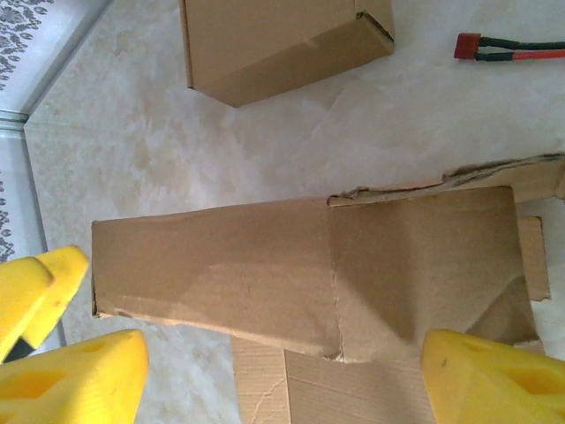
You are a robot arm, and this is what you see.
camera depth of pixel (313, 140):
27.3 cm.
depth at pixel (48, 39):
50.7 cm.
pixel (431, 250) → pixel (48, 39) length:
62.2 cm.
deeper object, pixel (431, 250) vs pixel (141, 120):
Pixel (141, 120).
Distance (pixel (439, 227), pixel (478, 82)):
14.1 cm.
est. distance pixel (84, 65) to pixel (141, 120):
17.0 cm.
farther from camera (pixel (439, 227) vs pixel (84, 65)):
Pixel (84, 65).
